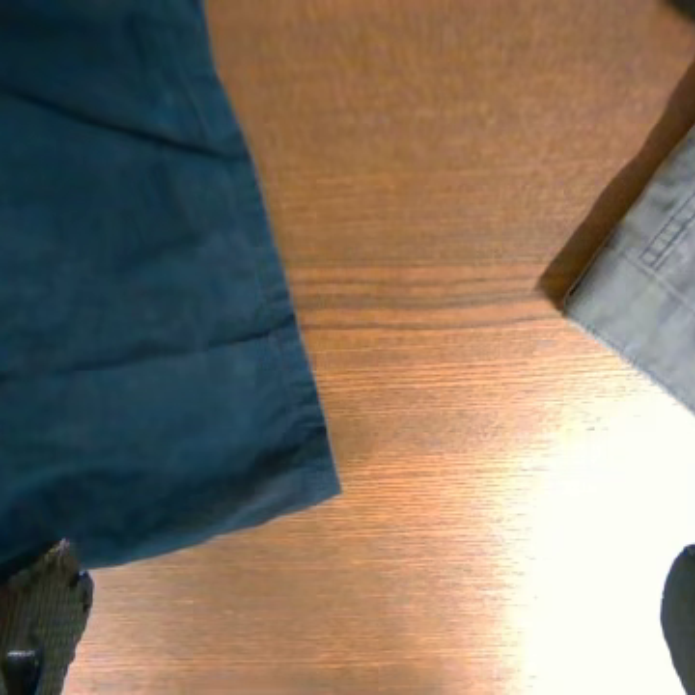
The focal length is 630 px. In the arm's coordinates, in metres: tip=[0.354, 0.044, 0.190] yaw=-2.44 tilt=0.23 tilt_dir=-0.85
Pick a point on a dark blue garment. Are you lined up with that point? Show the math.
Dark blue garment: at (37, 383)
Going straight down, the gripper lands at: (376, 338)
Error right in the image ≈ -0.160 m
Error up in the image ≈ -0.023 m
Image right, in the arm's axes = (cos(yaw), sin(yaw)) = (cos(-2.44), sin(-2.44)) = (-0.764, -0.645)
Image up, in the arm's axes = (-sin(yaw), cos(yaw)) = (0.645, -0.764)
Move = error right × image right + error up × image up = -0.160 × (-0.764, -0.645) + (-0.023) × (0.645, -0.764) = (0.107, 0.121) m
Goal = tip + move = (0.354, 0.044) + (0.107, 0.121) = (0.461, 0.165) m
Distance to move = √(0.107² + 0.121²) = 0.162 m
Lined up (within 0.02 m)? 0.162 ≥ 0.02, so no
